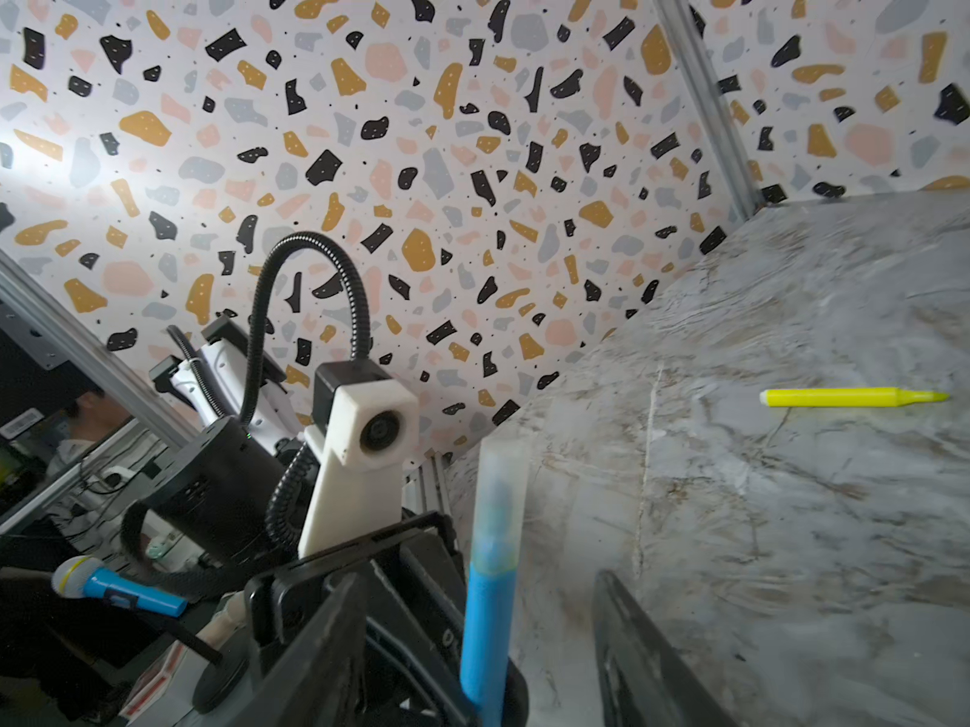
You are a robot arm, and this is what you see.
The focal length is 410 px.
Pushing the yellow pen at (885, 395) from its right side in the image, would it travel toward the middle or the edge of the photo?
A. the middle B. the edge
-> A
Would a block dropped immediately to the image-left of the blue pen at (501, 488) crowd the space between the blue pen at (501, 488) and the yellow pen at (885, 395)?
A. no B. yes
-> A
